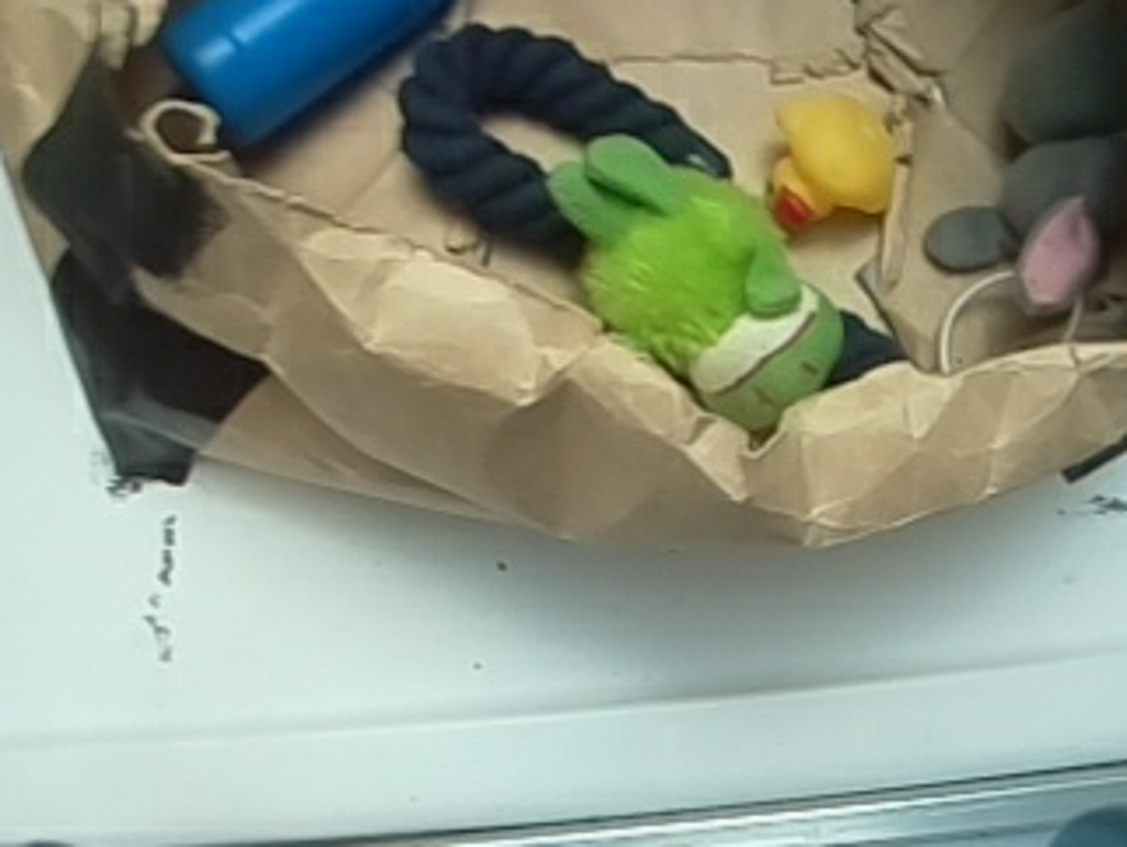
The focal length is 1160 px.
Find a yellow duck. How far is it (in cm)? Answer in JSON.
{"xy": [834, 166], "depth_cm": 27.9}
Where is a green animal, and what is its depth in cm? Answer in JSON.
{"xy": [687, 271], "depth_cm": 25.3}
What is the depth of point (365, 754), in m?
0.289
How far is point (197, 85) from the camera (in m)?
0.273
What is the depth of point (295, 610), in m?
0.293
